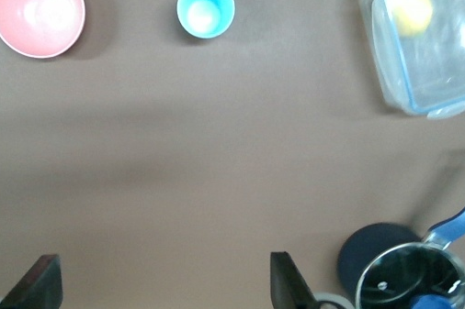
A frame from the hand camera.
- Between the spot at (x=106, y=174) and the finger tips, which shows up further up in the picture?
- In the picture, the spot at (x=106, y=174) appears further up.
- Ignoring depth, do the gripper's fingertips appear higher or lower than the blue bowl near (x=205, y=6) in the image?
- In the image, the gripper's fingertips appear lower than the blue bowl near (x=205, y=6).
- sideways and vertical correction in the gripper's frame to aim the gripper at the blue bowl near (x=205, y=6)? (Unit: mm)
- It's 37 millimeters right and 199 millimeters up in the gripper's frame.
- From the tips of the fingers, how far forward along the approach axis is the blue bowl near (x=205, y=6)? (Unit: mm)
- 400 millimeters forward.
